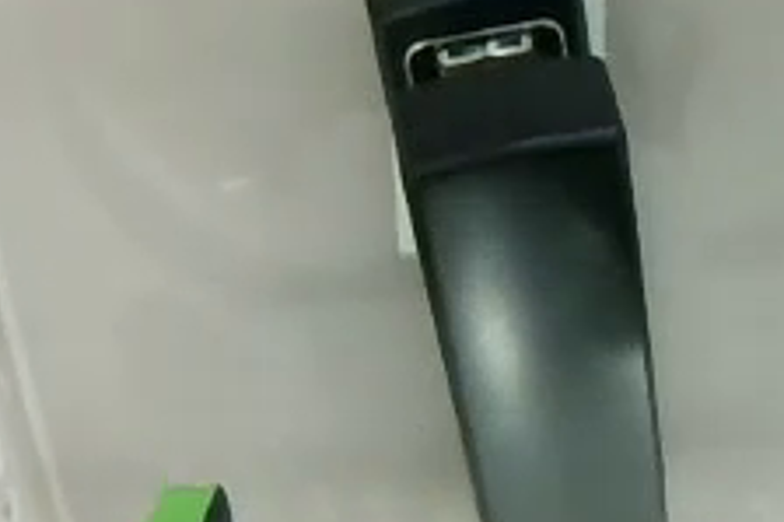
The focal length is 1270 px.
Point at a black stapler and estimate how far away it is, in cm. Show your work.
Location: (530, 341)
Endpoints: (436, 320), (640, 288)
Span in pixels = sqrt((640 - 436)^2 + (320 - 288)^2) = 206 px
True span ≈ 2.7 cm
Depth = focal length * true span / span in pixels = 1270 * 2.7 / 206 = 16.6 cm
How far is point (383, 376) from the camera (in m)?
0.211
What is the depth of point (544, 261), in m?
0.164
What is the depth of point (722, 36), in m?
0.198
